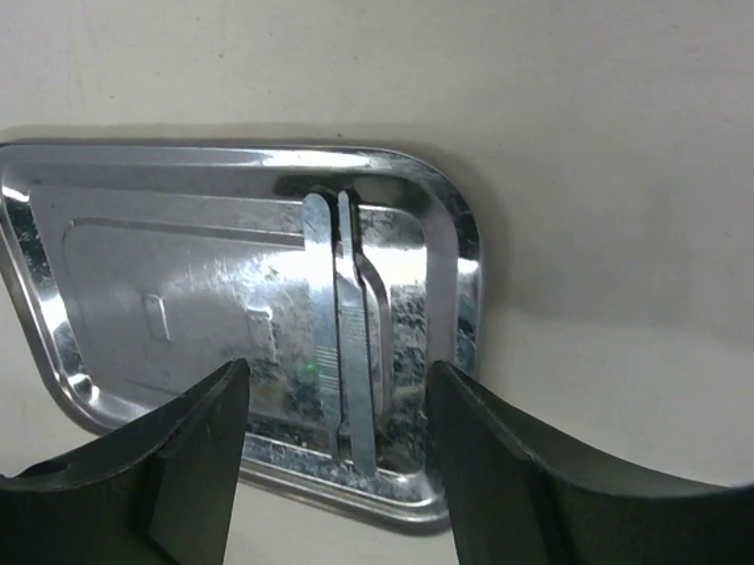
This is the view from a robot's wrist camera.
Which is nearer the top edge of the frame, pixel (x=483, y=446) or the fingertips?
The fingertips
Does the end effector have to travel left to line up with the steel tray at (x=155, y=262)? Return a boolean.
True
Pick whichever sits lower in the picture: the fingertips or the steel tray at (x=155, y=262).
The fingertips
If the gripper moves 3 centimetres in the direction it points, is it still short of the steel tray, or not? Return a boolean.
True
